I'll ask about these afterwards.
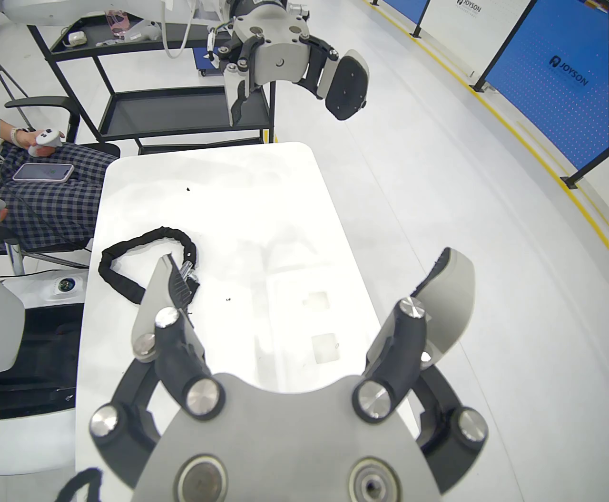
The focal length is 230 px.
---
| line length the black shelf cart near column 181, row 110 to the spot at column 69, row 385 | 1.192 m |
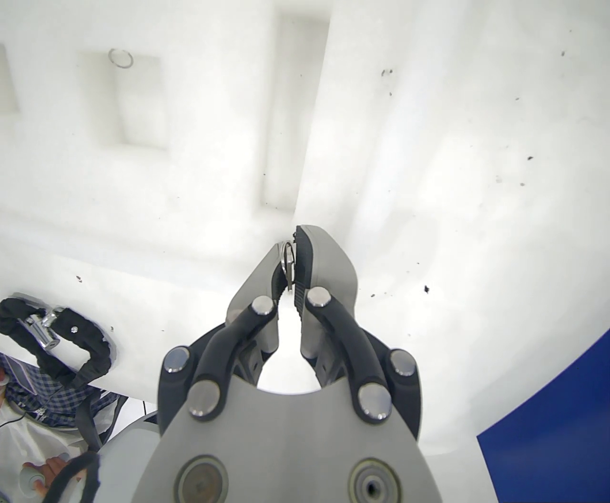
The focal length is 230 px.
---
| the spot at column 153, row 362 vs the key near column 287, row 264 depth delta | 0.203 m |
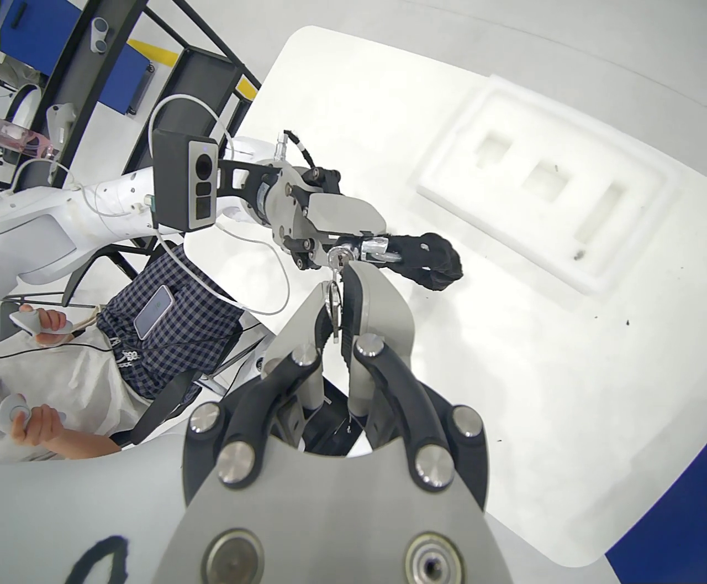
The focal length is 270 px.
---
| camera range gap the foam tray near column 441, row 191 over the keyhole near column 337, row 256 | 0.220 m |
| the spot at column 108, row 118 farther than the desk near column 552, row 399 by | 1.462 m |
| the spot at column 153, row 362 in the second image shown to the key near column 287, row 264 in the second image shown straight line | 0.325 m |
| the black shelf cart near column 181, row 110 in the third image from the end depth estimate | 1.091 m |
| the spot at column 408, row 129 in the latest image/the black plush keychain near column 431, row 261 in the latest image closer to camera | The black plush keychain near column 431, row 261 in the latest image |
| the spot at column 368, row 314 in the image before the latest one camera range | 0.213 m |
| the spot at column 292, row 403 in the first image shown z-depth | 0.060 m |
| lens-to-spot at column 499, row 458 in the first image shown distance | 0.870 m |
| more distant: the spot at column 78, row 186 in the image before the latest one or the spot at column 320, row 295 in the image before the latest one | The spot at column 78, row 186 in the image before the latest one |
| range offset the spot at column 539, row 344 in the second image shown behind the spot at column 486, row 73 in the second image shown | 0.096 m |
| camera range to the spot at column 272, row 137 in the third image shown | 0.576 m |
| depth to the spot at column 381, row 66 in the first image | 2.647 m |
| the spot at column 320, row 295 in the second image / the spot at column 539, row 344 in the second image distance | 0.276 m |
